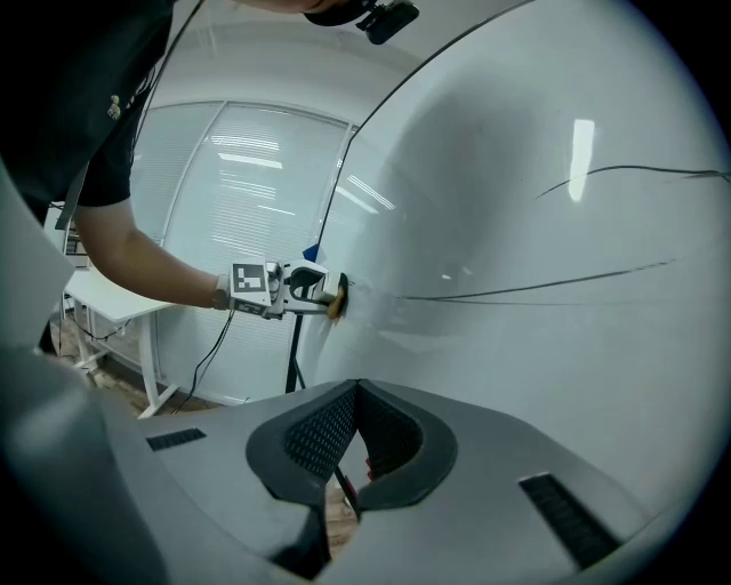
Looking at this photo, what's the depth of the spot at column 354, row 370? roughly 255 mm
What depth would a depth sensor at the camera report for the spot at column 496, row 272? roughly 110 mm
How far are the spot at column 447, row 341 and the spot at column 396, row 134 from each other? roughly 369 mm
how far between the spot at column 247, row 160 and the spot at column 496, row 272 roughly 1437 mm
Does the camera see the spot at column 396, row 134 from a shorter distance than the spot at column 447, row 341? no
